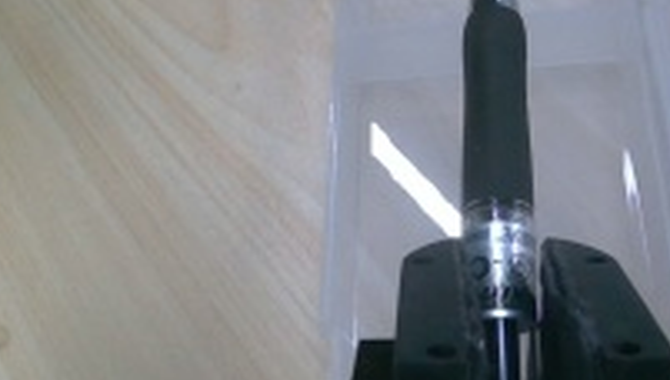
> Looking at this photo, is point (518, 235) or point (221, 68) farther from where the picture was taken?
Point (221, 68)
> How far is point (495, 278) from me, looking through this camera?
4 inches
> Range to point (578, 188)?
6 inches
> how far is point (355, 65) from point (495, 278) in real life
5 inches
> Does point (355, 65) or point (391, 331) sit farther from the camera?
Point (355, 65)
